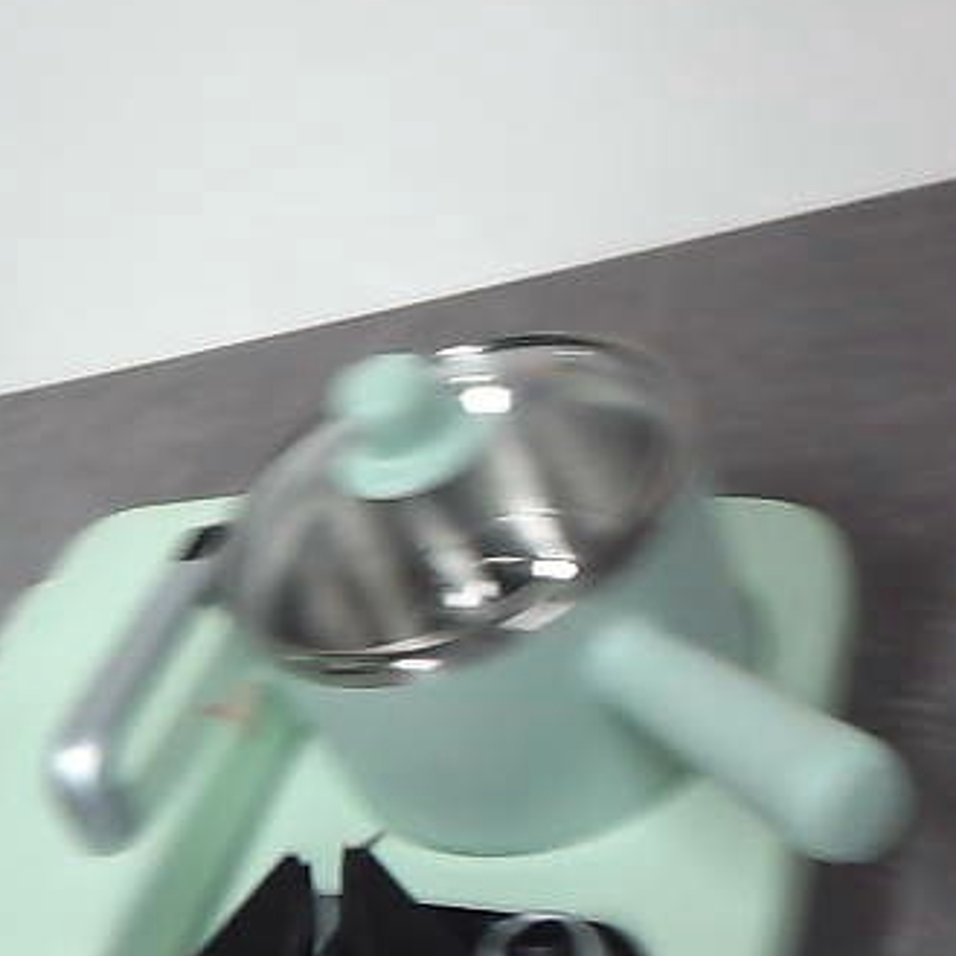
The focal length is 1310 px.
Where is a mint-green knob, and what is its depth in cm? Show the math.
Pixel: (416, 434)
Edge pixels: (400, 356), (411, 495)
Size in the image = sqrt((411 - 400)**2 + (495 - 356)**2) = 139 px
Physical size ~ 4.3 cm
Depth = focal length * physical size / size in the image = 1310 * 4.3 / 139 = 40.5 cm
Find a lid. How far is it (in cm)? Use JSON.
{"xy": [475, 483], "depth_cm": 40.1}
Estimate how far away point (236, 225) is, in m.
0.900
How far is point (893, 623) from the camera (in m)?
0.486
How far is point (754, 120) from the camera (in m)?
0.719
